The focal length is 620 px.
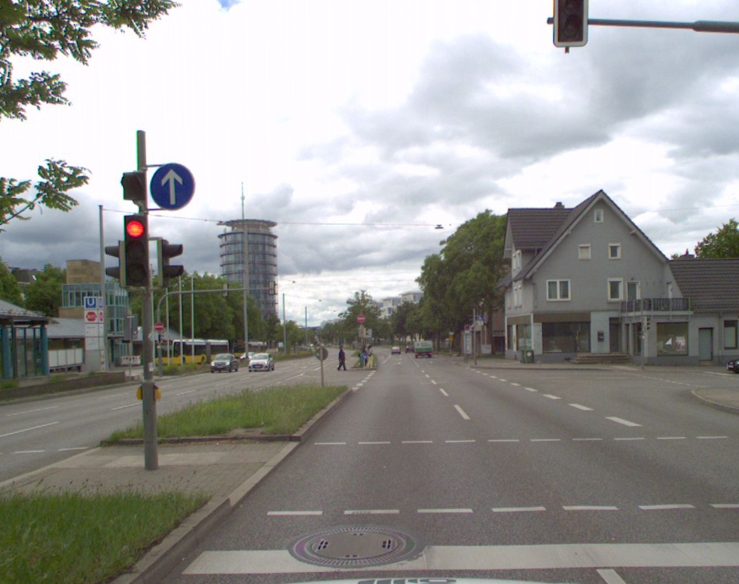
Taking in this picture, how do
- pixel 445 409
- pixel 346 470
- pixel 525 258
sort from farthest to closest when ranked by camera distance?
pixel 525 258, pixel 445 409, pixel 346 470

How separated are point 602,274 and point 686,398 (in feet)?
91.9

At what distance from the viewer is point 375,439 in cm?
1006

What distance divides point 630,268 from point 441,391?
28.2 metres

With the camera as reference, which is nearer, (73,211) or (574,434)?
(73,211)

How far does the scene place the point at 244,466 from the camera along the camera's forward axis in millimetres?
7695

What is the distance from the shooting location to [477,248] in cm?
6012

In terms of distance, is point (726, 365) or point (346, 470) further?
point (726, 365)

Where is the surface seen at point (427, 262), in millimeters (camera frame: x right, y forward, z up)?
(6053, 62342, 2771)

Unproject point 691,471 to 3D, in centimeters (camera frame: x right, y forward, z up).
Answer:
(389, 706, -213)

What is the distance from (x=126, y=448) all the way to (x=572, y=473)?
21.8ft

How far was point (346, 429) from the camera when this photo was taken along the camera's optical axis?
440 inches

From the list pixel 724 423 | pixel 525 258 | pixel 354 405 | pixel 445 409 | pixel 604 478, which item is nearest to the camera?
pixel 604 478

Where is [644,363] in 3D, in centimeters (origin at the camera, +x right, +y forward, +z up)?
(1650, 3582, -424)

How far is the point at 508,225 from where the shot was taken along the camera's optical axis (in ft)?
163

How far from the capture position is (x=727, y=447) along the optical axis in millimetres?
8633

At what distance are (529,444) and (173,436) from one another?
5698 mm

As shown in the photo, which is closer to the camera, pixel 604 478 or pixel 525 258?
pixel 604 478

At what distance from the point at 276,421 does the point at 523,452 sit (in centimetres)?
450

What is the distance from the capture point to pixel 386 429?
448 inches

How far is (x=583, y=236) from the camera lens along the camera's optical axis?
1706 inches

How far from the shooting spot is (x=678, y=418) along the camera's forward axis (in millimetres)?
12126

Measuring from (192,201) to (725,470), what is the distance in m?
7.26
